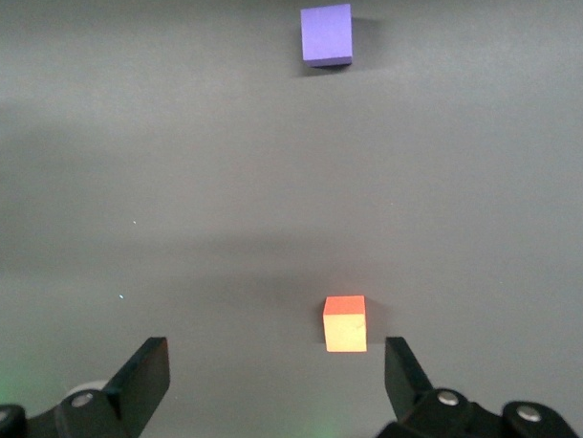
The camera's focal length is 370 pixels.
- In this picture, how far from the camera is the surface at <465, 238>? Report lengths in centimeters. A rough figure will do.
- around 54 centimeters
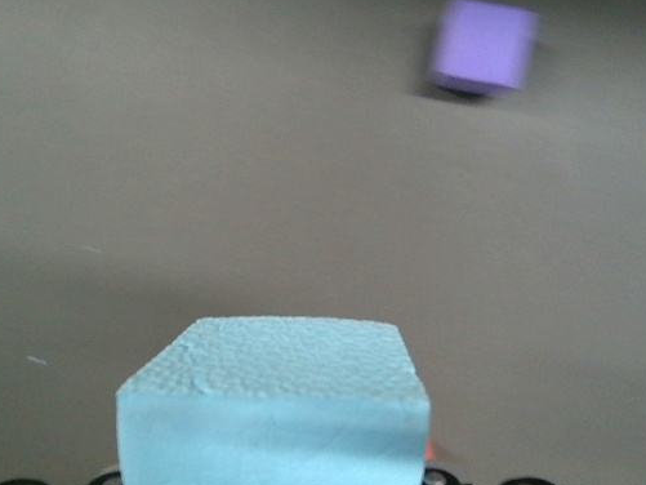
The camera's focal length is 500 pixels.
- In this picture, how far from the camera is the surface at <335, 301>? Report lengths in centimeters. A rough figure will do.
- around 52 centimeters
